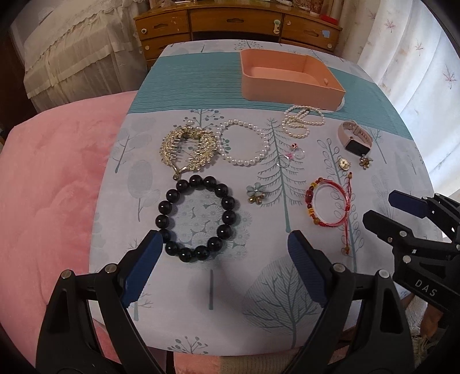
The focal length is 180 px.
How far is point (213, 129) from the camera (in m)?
0.236
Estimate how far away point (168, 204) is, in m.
0.180
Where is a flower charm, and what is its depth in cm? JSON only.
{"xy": [254, 192], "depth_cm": 19.6}
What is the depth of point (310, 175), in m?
0.206
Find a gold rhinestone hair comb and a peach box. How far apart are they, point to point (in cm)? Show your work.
Gold rhinestone hair comb: pixel (205, 150), depth ≈ 20.9 cm
Peach box: pixel (310, 85), depth ≈ 22.1 cm
Difference in the image plane ≈ 19.0 cm
Depth difference = 22.1 - 20.9 = 1.2 cm
Total distance = √(difference in the image plane² + depth difference²) = √(19.0² + 1.2²) = 19.0 cm
